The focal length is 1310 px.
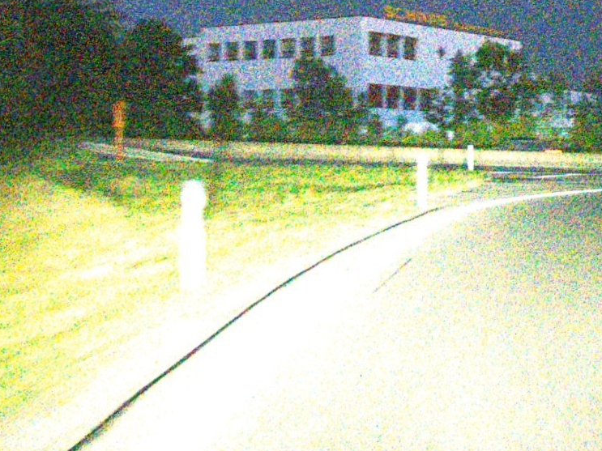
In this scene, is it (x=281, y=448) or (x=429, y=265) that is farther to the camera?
(x=429, y=265)

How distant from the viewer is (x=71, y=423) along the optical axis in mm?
7221

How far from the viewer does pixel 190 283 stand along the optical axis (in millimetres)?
12394

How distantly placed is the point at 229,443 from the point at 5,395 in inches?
64.1

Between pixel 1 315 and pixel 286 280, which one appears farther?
pixel 286 280

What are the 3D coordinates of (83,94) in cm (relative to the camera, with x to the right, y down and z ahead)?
(-309, -181, 1934)

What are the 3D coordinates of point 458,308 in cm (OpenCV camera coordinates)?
(140, 71, 1158)

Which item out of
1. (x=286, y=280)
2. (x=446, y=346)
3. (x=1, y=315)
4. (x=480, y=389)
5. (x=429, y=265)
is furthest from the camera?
(x=429, y=265)

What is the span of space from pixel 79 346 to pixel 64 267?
5.10 m

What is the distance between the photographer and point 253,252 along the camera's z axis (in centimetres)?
1593

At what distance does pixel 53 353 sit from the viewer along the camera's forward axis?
9.01 metres

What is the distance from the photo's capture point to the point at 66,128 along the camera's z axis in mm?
20871

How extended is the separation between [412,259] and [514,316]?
472cm

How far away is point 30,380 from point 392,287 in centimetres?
536

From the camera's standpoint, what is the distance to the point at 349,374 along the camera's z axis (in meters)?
8.34

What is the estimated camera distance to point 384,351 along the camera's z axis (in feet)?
30.1

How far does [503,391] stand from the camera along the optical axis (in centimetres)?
795

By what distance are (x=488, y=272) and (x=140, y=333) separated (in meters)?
5.61

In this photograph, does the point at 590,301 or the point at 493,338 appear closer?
the point at 493,338

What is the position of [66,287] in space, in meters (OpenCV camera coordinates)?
(-2.21, 0.55, 13.02)

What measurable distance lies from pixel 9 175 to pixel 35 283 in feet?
19.2

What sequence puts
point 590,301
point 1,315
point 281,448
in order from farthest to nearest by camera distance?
point 590,301 > point 1,315 > point 281,448

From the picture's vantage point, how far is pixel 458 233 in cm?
2007
